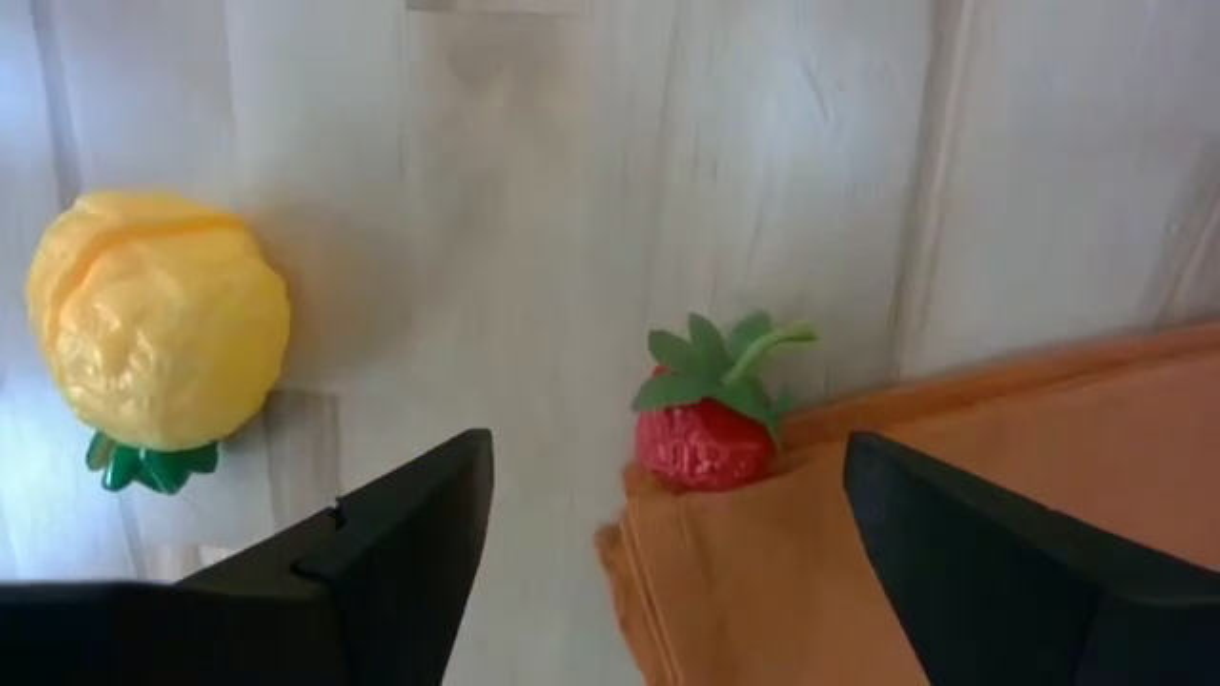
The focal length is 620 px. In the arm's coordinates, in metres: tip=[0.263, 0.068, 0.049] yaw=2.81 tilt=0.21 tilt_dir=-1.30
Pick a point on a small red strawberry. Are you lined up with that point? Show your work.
Small red strawberry: at (706, 437)
Spot straight below the gripper: (675, 420)
Gap right in the picture ≈ 0.007 m
Gap up in the picture ≈ -0.004 m
Picture right, in the arm's axes = (cos(yaw), sin(yaw)) = (cos(2.81), sin(2.81)) = (-0.946, 0.326)
Picture up, in the arm's axes = (-sin(yaw), cos(yaw)) = (-0.326, -0.946)
Move = gap right × picture right + gap up × picture up = 0.007 × (-0.946, 0.326) + (-0.004) × (-0.326, -0.946) = (-0.005, 0.006) m
Target = tip + move = (0.263, 0.068) + (-0.005, 0.006) = (0.258, 0.074) m
Length of the move = √((-0.005)² + 0.006²) = 0.008 m
Lined up (within 0.02 m)? 0.008 < 0.02, so yes
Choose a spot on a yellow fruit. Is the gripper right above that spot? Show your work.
Yellow fruit: at (162, 324)
Spot straight below the gripper: (675, 420)
Gap right in the picture ≈ -0.102 m
Gap up in the picture ≈ 0.022 m
Picture right, in the arm's axes = (cos(yaw), sin(yaw)) = (cos(2.81), sin(2.81)) = (-0.946, 0.326)
Picture up, in the arm's axes = (-sin(yaw), cos(yaw)) = (-0.326, -0.946)
Move = gap right × picture right + gap up × picture up = -0.102 × (-0.946, 0.326) + 0.022 × (-0.326, -0.946) = (0.089, -0.054) m
Target = tip + move = (0.263, 0.068) + (0.089, -0.054) = (0.352, 0.014) m
Length of the move = √(0.089² + (-0.054)²) = 0.104 m
Lined up (within 0.02 m)? 0.104 ≥ 0.02, so no
